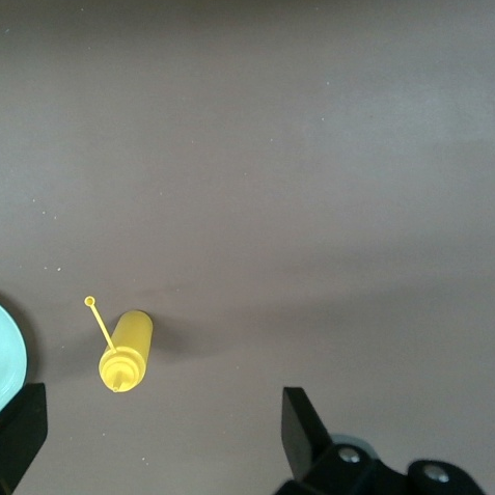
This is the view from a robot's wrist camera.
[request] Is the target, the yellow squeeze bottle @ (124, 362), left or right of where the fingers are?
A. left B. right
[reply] A. left
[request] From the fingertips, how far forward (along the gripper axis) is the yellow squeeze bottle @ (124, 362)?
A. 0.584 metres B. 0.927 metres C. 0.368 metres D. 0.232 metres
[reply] D. 0.232 metres
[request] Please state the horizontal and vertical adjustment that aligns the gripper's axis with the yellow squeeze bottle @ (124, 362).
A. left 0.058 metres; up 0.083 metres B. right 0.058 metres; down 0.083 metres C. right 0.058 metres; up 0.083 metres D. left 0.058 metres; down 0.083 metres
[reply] D. left 0.058 metres; down 0.083 metres
